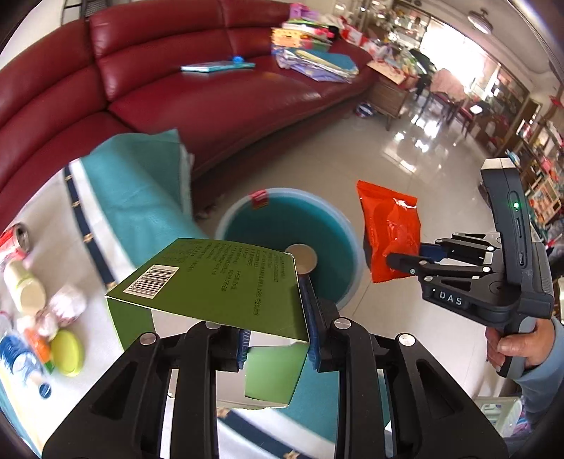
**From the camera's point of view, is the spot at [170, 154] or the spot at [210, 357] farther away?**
the spot at [170, 154]

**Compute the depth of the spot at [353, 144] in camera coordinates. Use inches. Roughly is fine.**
51 in

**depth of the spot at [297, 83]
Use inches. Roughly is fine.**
30 in

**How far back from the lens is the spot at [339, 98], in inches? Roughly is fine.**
37 in

